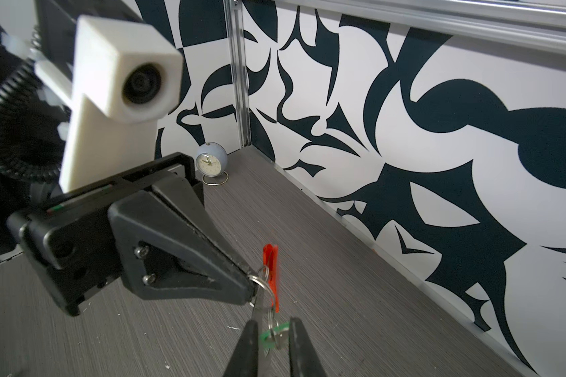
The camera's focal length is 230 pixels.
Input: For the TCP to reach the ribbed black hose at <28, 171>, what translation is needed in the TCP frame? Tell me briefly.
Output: The fingertips need to go 150 mm to the left, 40 mm up and 72 mm forward.
